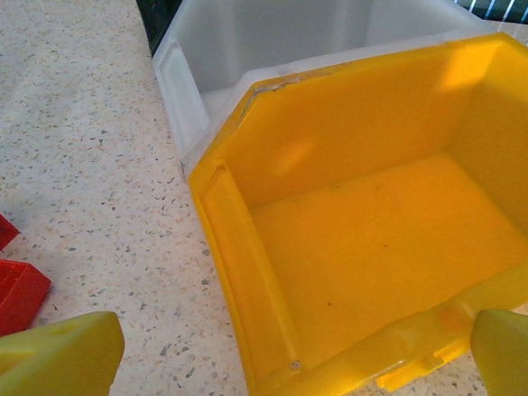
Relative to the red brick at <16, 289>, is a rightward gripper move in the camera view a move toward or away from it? Away from.
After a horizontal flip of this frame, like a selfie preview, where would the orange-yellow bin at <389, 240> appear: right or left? Left.
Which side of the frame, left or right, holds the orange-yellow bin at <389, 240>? Right.
